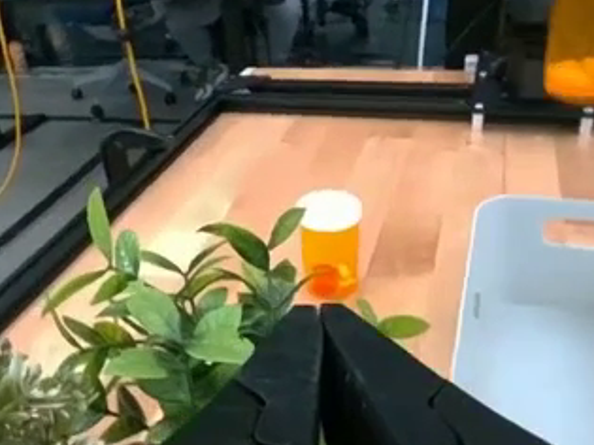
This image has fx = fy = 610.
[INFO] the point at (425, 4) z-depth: 91.9 cm
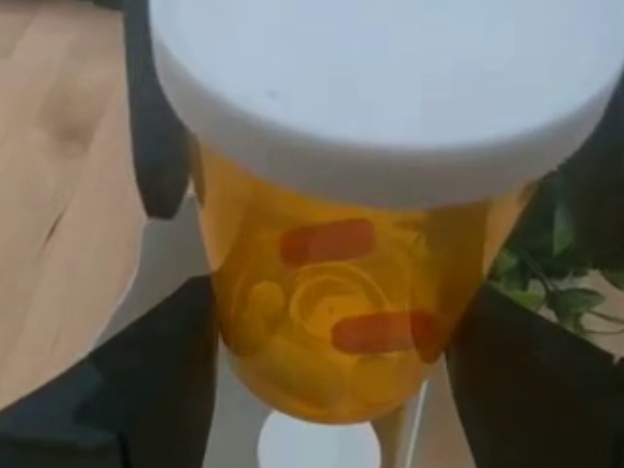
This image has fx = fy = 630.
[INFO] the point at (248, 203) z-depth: 6.7 cm
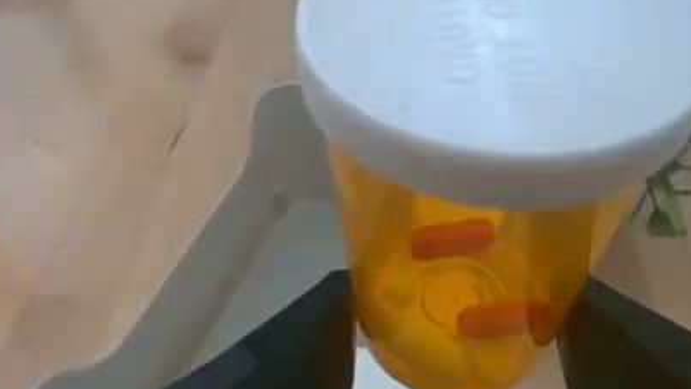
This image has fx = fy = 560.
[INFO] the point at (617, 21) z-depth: 6.0 cm
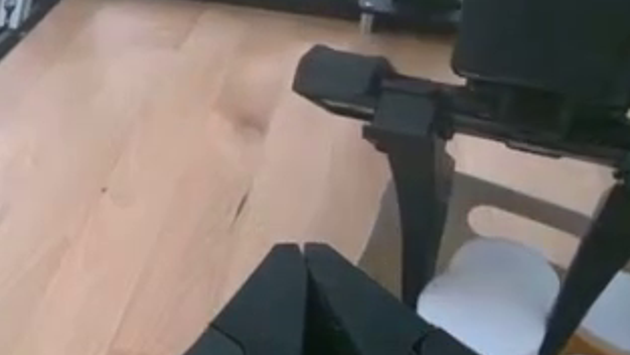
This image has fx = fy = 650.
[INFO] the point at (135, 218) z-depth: 40.3 cm
